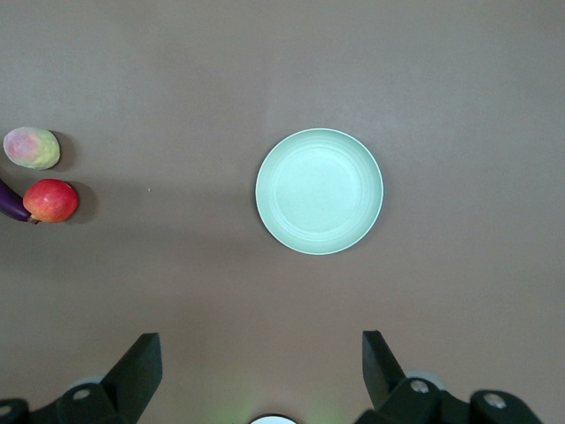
Query: Compute the depth of the green plate in camera coordinates. (in centimeters)
Result: 61.9 centimetres
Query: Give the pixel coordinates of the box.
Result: The camera can't see the box from here.
